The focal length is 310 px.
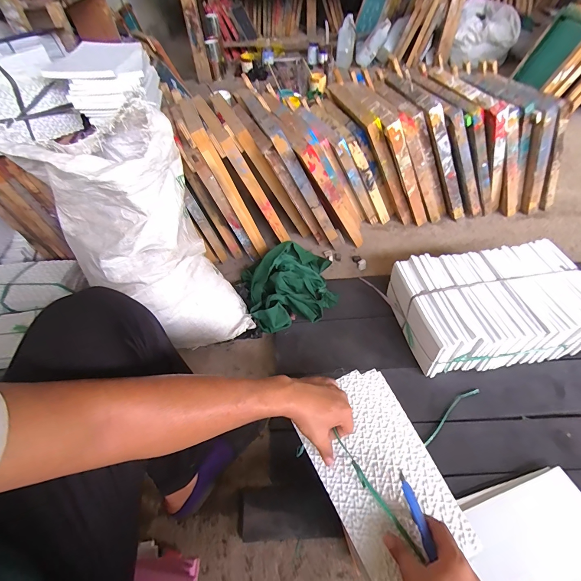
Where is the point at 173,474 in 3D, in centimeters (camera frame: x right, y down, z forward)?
(-21.8, 34.4, 57.4)

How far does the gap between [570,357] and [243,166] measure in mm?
1015

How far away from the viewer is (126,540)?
0.438 metres

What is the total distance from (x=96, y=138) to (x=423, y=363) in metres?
0.943

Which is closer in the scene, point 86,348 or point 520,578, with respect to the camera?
point 86,348

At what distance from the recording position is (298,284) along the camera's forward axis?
924 mm

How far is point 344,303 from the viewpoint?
92.6cm

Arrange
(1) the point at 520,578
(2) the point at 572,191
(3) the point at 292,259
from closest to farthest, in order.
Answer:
(1) the point at 520,578
(3) the point at 292,259
(2) the point at 572,191

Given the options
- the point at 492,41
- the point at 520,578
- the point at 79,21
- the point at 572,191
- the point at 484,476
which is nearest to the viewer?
the point at 520,578

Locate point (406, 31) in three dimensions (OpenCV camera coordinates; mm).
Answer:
(804, -1797, 2134)

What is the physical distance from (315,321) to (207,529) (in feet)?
1.782

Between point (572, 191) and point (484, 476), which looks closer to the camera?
point (484, 476)

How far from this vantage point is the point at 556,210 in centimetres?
119.2

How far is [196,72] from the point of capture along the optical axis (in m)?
2.239

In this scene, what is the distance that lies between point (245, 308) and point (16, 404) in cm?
66.5

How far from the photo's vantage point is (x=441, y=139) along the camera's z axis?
0.949 metres

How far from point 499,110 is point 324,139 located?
0.499 metres

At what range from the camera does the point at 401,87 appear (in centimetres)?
100.3

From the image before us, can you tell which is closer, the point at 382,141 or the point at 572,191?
the point at 382,141

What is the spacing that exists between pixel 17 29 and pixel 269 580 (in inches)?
73.78

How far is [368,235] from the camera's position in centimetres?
119.0

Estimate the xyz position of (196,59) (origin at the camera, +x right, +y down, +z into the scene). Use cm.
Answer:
(-66.4, -163.7, 217.7)

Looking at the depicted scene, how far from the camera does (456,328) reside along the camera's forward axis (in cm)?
73.0
